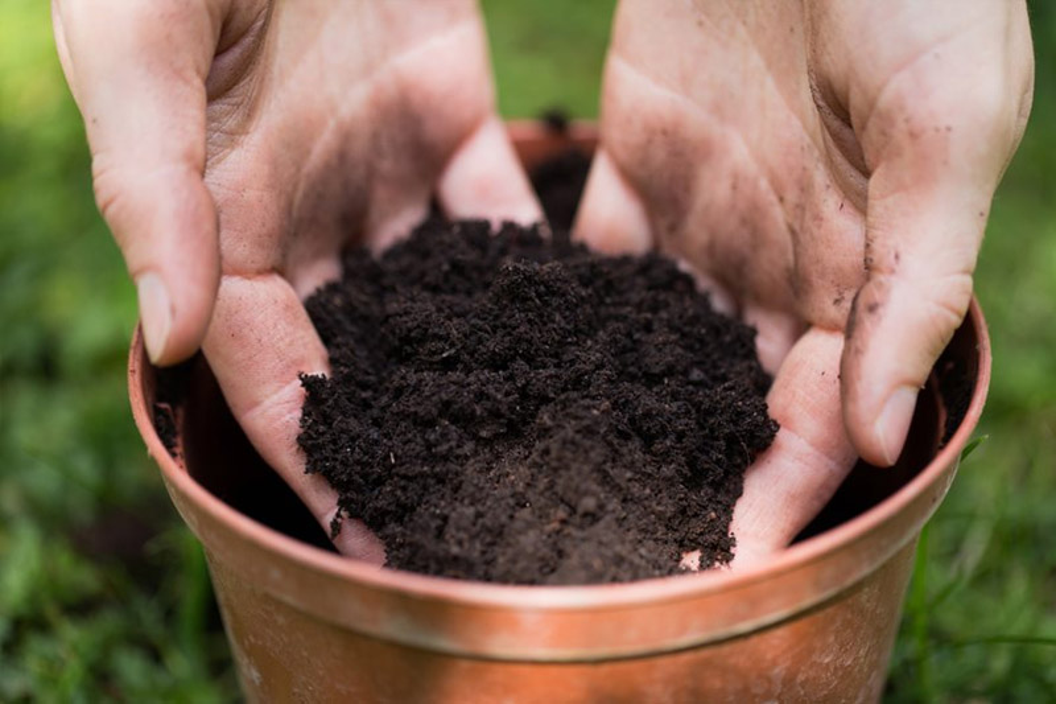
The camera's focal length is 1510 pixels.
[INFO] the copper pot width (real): 168mm
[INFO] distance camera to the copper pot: 343mm
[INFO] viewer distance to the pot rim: 340mm
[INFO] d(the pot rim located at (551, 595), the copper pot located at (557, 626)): 9mm
